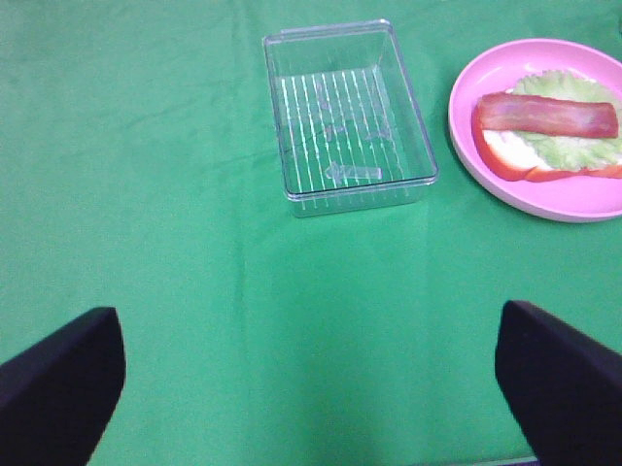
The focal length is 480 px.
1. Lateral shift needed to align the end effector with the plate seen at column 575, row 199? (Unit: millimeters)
right 250 millimetres
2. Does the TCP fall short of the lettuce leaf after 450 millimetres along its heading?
no
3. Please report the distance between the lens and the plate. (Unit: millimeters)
about 446 millimetres
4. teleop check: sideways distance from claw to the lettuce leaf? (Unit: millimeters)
right 240 millimetres
